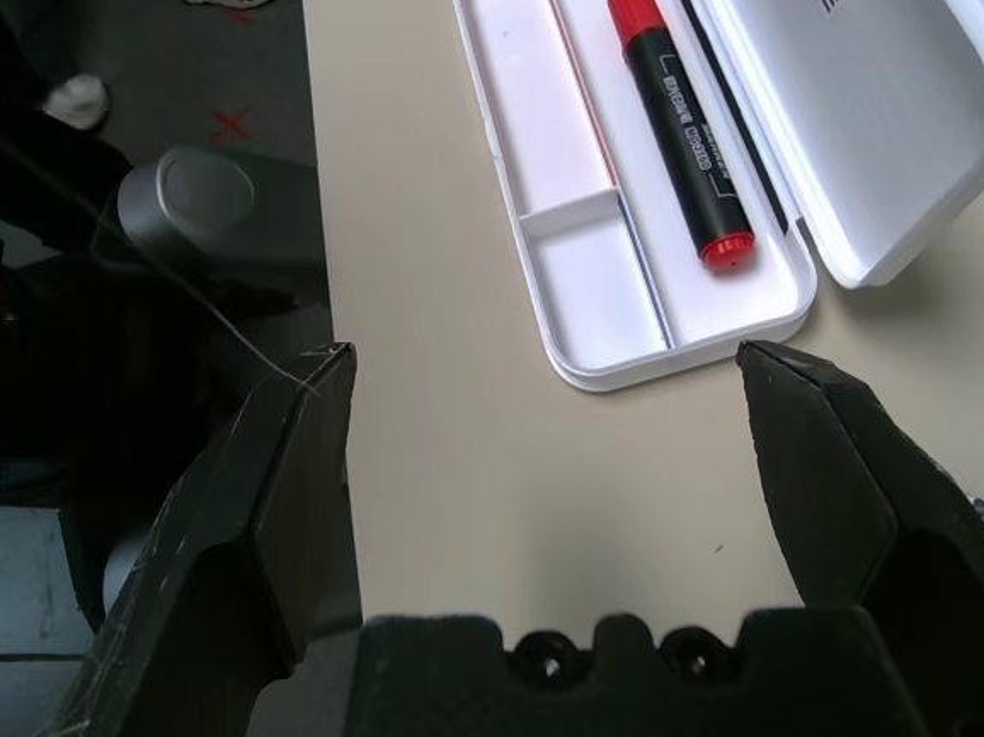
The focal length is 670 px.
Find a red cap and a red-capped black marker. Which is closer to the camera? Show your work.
Red cap: pixel (632, 5), depth ≈ 24.7 cm
Red-capped black marker: pixel (703, 188), depth ≈ 21.6 cm
Compare the depths: 21.6 < 24.7
Answer: red-capped black marker
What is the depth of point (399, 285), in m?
0.246
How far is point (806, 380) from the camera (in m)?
0.100
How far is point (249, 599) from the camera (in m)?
0.078
